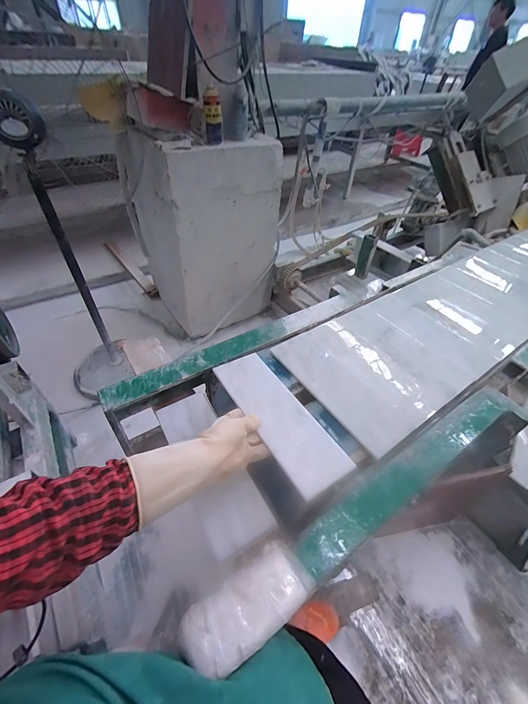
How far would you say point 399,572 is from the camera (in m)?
1.02

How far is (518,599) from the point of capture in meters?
0.98

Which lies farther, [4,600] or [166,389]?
[166,389]

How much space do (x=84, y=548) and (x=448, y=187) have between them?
1.68 metres

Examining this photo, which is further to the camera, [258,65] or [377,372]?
[258,65]

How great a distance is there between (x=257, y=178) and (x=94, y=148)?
3.123 ft

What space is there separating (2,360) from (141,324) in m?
0.89

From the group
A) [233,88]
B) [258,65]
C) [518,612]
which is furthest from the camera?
[258,65]

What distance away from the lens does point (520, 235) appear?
3.824ft

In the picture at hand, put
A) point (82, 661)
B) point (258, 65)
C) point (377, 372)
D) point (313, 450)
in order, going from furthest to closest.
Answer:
point (258, 65) > point (377, 372) > point (313, 450) > point (82, 661)

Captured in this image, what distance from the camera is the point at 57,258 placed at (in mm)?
2038

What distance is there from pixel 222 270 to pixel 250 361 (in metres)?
1.03

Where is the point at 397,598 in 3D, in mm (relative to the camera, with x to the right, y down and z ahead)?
(418, 775, 970)

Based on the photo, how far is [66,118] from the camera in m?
1.18

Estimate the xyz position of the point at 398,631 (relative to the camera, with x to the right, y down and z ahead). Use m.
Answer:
(0.402, 0.836, 0.922)

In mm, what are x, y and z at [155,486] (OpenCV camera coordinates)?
(-130, 161, 369)

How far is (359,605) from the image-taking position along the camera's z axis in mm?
829

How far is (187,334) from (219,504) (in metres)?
0.93

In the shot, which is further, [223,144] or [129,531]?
[223,144]

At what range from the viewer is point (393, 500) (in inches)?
19.14

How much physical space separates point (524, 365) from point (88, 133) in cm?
182.9

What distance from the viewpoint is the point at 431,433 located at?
581 mm

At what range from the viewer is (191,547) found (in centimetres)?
104.0
